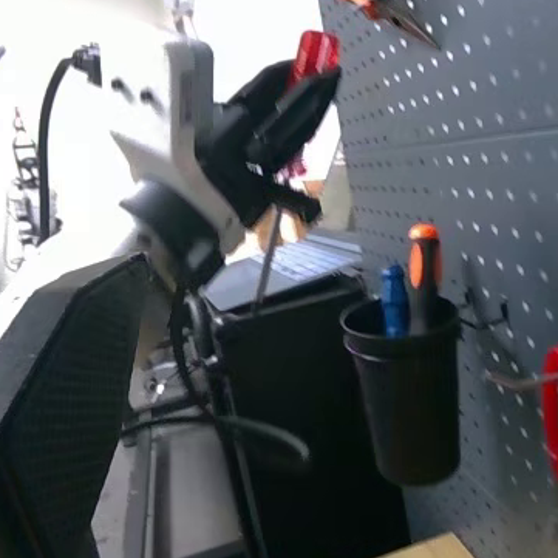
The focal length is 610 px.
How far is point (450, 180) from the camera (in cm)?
43.8
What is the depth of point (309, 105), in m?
0.31
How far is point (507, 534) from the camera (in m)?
0.47
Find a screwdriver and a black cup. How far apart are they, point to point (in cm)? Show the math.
Screwdriver: pixel (427, 255), depth ≈ 41.9 cm
Black cup: pixel (407, 373), depth ≈ 38.5 cm
Difference across the image ≈ 7.5 cm
Depth difference = 41.9 − 38.5 = 3.4 cm
Distance = √(difference across the image² + depth difference²) = √(7.5² + 3.4²) = 8.2 cm
